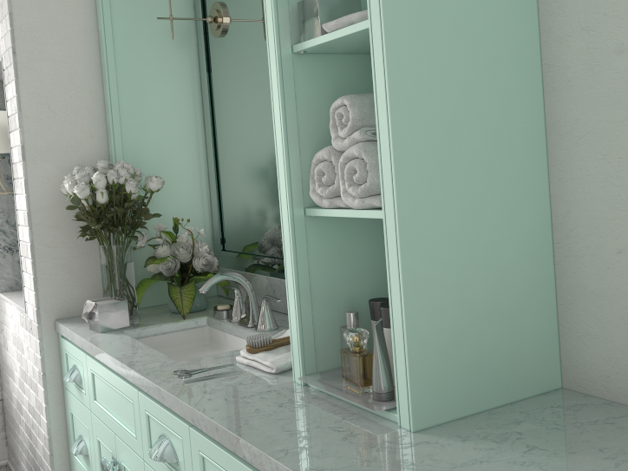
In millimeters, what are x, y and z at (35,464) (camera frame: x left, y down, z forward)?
(1257, 1033, 3494)

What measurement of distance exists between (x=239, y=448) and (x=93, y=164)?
1.90 metres

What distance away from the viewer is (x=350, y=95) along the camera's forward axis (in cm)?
179

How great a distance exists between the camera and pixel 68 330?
2970 mm

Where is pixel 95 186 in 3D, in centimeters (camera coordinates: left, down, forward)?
(83, -19, 289)

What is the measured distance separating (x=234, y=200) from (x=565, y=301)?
175 centimetres

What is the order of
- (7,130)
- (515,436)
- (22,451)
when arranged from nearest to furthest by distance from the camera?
1. (515,436)
2. (7,130)
3. (22,451)

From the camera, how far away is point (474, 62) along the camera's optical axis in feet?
5.42

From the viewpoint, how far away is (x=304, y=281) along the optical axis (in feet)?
6.48

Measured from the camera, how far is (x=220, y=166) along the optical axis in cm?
333

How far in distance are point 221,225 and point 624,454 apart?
2235 mm

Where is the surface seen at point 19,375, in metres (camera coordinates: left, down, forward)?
(1.40, 0.66, 3.65)

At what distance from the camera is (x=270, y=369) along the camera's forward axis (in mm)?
2127

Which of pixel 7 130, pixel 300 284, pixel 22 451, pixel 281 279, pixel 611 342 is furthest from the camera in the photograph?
pixel 22 451

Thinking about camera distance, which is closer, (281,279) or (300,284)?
(300,284)

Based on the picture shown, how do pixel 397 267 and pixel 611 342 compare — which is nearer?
pixel 397 267

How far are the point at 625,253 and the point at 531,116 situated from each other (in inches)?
14.3

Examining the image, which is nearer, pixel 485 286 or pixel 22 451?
pixel 485 286

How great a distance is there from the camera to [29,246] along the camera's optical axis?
3.12 m

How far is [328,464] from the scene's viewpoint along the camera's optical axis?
147 centimetres

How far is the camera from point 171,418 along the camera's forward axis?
2.04 meters

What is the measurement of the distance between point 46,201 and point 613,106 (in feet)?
7.55

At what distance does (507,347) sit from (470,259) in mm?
227
